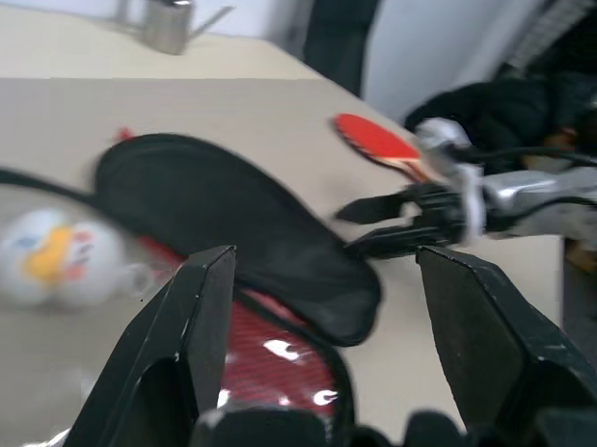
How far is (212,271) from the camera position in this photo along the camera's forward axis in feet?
0.260

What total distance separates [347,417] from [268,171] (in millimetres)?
286

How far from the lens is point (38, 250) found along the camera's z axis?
0.661 feet

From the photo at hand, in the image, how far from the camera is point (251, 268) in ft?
0.980

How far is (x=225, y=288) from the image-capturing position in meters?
0.089

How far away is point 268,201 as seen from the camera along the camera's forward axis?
37.9 centimetres

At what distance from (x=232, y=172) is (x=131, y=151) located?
0.319ft

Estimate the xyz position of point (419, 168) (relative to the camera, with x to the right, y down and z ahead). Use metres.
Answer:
(0.198, -0.091, 0.629)

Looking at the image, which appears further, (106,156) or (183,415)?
(106,156)

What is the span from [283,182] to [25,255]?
27.9 cm

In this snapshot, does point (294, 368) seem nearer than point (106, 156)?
Yes

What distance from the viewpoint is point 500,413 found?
66 mm

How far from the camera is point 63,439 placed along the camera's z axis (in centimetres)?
17.7

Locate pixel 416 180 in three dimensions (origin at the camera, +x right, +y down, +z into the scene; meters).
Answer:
(0.185, -0.067, 0.602)

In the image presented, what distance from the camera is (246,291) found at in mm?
274

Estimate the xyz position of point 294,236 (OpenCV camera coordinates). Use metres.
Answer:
(-0.004, 0.012, 0.351)

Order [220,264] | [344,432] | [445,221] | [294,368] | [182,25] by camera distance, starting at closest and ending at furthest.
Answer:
1. [344,432]
2. [220,264]
3. [294,368]
4. [445,221]
5. [182,25]

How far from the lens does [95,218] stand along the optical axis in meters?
0.274

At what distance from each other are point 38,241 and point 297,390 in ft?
0.568

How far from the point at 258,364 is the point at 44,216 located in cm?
15.5

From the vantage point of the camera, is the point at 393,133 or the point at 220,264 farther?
the point at 393,133

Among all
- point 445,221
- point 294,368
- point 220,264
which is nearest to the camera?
point 220,264

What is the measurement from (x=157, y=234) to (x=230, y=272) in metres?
0.206
